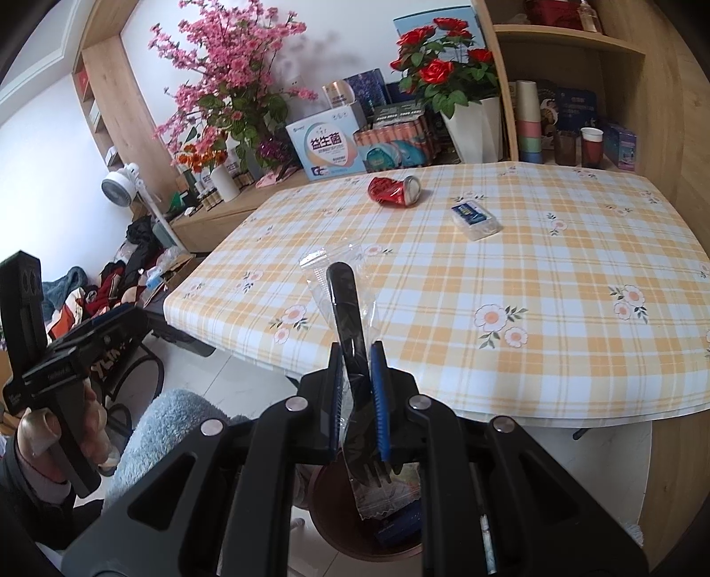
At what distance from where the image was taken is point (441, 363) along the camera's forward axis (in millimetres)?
264

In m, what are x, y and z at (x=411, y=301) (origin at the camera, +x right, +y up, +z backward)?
(0.070, -0.022, -0.341)

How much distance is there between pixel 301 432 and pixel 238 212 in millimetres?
1223

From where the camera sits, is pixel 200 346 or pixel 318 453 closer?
pixel 318 453

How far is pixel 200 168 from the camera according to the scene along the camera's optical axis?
46.29 inches

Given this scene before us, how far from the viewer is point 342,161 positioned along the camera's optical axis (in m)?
0.863

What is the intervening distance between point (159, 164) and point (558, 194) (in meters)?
2.355

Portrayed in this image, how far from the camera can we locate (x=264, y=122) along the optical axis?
1048 millimetres

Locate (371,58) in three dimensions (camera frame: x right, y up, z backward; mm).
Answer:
(58, 854, -773)

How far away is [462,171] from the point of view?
0.581m

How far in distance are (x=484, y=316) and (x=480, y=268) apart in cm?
8.3

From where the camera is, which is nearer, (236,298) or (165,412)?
(165,412)

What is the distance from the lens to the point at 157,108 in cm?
128.9

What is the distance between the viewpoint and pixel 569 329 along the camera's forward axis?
9.00 inches

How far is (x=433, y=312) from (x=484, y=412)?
5.29 inches

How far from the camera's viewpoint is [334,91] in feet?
2.554

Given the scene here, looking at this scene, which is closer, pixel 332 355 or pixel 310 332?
pixel 332 355

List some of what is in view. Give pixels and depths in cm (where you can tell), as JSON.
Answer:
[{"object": "clear crinkly wrapper", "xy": [319, 270]}, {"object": "wrapped fork", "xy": [355, 350], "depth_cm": 11.6}]
